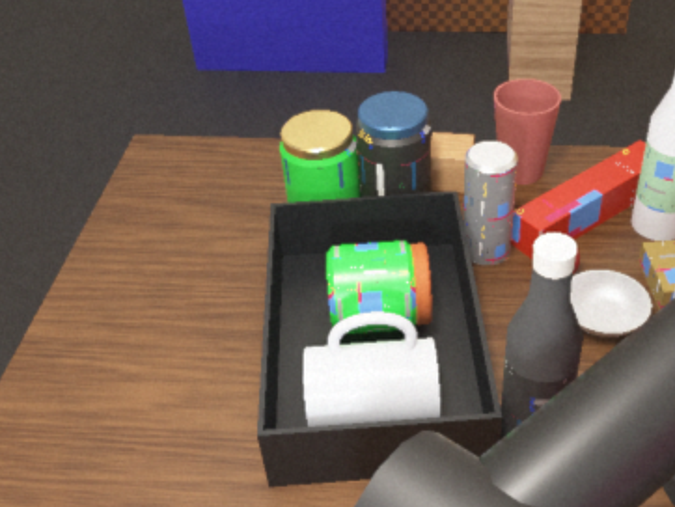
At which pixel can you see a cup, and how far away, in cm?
[526, 127], 97.8 cm

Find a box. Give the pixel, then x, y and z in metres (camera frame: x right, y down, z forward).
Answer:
[580, 200], at (0.268, -0.058, 0.941)

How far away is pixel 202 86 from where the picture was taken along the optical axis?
8.834 ft

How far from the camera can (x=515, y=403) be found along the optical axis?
709mm

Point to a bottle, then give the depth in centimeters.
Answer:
(541,334), 65.2 centimeters

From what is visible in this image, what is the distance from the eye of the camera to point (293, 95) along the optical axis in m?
2.616

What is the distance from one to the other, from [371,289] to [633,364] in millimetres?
349

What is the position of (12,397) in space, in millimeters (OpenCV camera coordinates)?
(-313, 140, 860)

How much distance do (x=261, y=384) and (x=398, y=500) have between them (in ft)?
0.964

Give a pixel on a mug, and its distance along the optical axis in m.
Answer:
(371, 377), 0.743 m

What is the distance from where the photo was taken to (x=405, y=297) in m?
0.822

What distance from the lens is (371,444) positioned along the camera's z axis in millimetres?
723

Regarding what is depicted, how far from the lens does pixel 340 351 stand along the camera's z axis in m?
0.760

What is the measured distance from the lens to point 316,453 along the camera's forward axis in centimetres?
72.9

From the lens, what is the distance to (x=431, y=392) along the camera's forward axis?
29.09 inches

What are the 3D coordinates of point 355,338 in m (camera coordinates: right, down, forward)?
(0.018, 0.086, 0.877)
